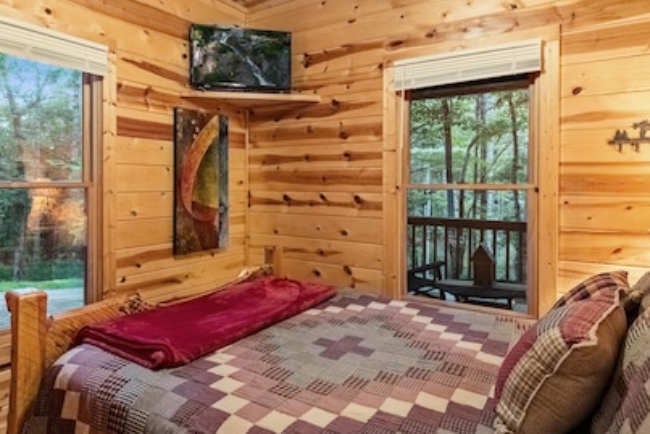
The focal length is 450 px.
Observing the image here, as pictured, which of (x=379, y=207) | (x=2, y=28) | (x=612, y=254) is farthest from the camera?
(x=379, y=207)

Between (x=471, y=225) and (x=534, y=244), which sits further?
(x=471, y=225)

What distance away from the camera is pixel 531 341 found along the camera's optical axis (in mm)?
1315

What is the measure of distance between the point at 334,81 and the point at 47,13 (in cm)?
192

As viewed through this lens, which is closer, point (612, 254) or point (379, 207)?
point (612, 254)

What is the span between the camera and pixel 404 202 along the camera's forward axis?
10.5 ft

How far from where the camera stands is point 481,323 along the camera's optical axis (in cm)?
214

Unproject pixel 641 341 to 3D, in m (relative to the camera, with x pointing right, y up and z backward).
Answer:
(0.69, -0.27, -1.06)

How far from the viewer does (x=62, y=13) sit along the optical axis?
235 centimetres

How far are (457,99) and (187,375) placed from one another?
2502 mm

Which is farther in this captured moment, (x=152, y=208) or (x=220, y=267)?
(x=220, y=267)

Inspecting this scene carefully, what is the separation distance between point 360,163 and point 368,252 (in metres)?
0.65

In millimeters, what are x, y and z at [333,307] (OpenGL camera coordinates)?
(33, -458, -2325)

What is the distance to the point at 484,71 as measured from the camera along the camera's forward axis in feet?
9.04

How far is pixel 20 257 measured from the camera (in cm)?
233

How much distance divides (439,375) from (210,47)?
2678mm

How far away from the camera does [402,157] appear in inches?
125

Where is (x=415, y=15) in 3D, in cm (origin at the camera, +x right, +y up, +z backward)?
(60, 136, -300)

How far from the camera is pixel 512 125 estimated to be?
2.92 metres

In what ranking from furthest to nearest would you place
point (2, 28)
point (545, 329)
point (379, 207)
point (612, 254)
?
1. point (379, 207)
2. point (612, 254)
3. point (2, 28)
4. point (545, 329)

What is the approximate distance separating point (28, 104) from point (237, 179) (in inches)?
66.0

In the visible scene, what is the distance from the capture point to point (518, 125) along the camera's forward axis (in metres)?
2.89

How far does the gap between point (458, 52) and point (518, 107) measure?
508 mm
